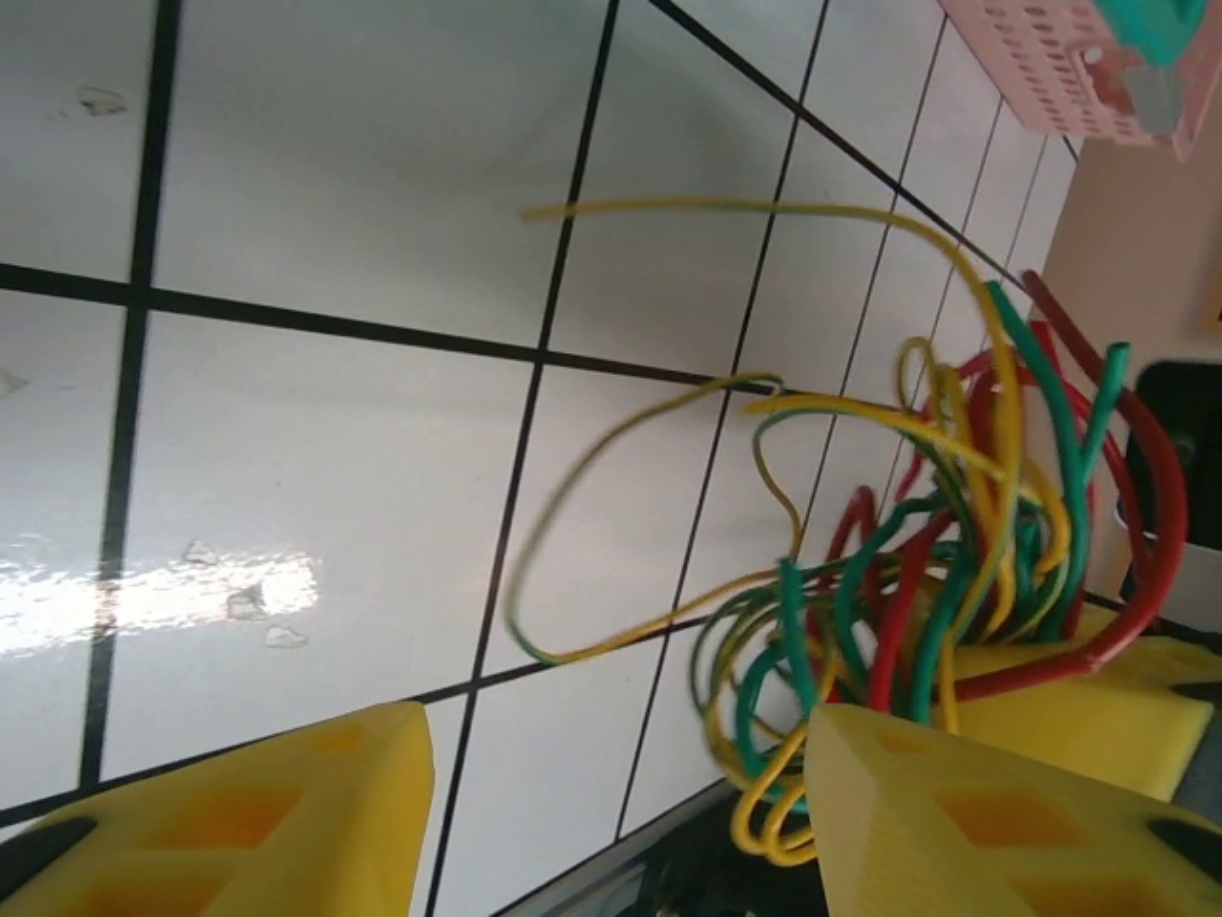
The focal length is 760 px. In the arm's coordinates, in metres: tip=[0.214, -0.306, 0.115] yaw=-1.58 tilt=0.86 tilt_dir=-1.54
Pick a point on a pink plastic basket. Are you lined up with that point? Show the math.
Pink plastic basket: pixel (1054, 58)
Spot straight below the gripper: (237, 494)
Gap right in the picture: about 0.352 m
Gap up in the picture: about 0.094 m
Picture right, in the arm's axes = (cos(yaw), sin(yaw)) = (cos(-1.58), sin(-1.58)) = (-0.009, -1.000)
Picture up, in the arm's axes = (-sin(yaw), cos(yaw)) = (1.000, -0.009)
Move = gap right * picture right + gap up * picture up = 0.352 * (-0.009, -1.000) + 0.094 * (1.000, -0.009) = (0.091, -0.353) m
New position = tip + move = (0.214, -0.306) + (0.091, -0.353) = (0.305, -0.659) m
Length of the move = sqrt(0.091^2 + (-0.353)^2) = 0.365 m
Lined up (within 0.02 m)? 0.365 >= 0.02, so no
